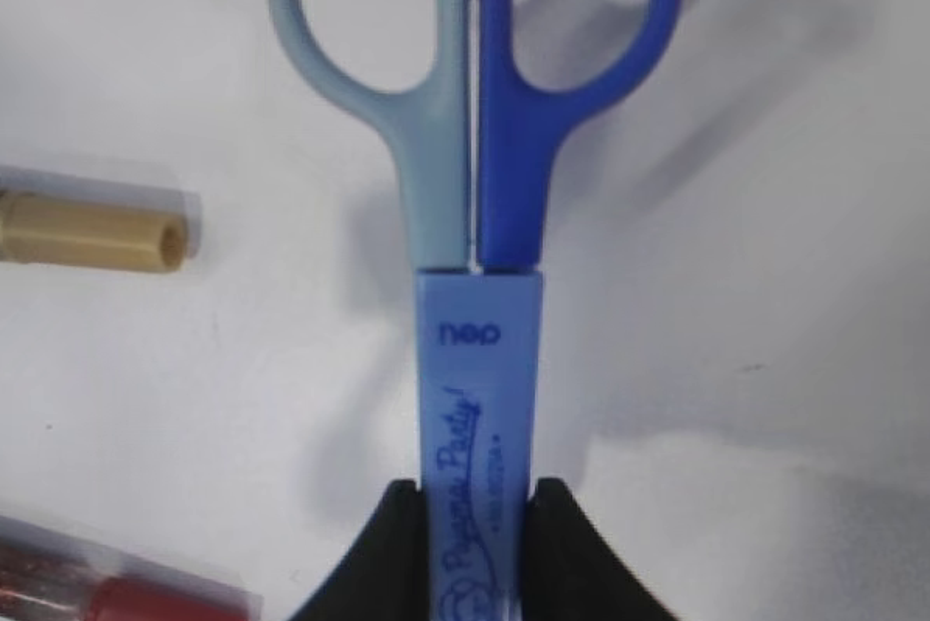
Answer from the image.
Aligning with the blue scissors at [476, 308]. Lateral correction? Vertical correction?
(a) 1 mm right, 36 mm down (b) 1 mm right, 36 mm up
b
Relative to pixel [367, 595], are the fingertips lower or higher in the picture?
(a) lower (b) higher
b
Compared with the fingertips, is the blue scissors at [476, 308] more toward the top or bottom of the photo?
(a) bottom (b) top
b
